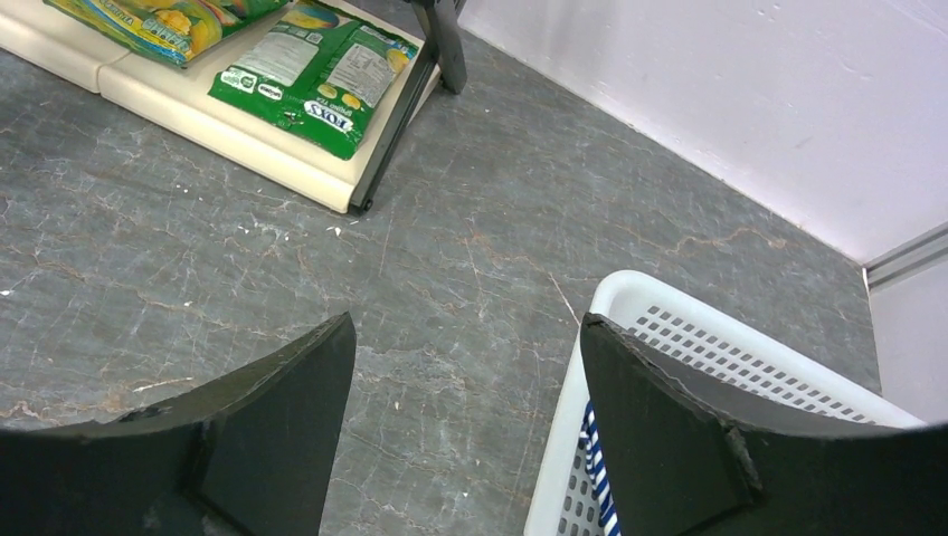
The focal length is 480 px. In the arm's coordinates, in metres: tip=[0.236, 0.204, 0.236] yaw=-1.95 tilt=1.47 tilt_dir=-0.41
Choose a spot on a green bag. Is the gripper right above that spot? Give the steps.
Green bag: pixel (311, 78)
Where the gripper would land: (370, 467)
Offset right in the picture: about -0.097 m
Offset up in the picture: about 0.313 m
Picture right, in the arm's axes = (cos(yaw), sin(yaw)) = (cos(-1.95), sin(-1.95)) = (-0.370, -0.929)
Picture up, in the arm's axes = (-sin(yaw), cos(yaw)) = (0.929, -0.370)
Move = offset right * picture right + offset up * picture up = -0.097 * (-0.370, -0.929) + 0.313 * (0.929, -0.370) = (0.327, -0.026) m
Goal = tip + move = (0.236, 0.204) + (0.327, -0.026) = (0.563, 0.178) m
Distance to move = sqrt(0.327^2 + (-0.026)^2) = 0.328 m
Lined up (within 0.02 m)? 0.328 >= 0.02, so no
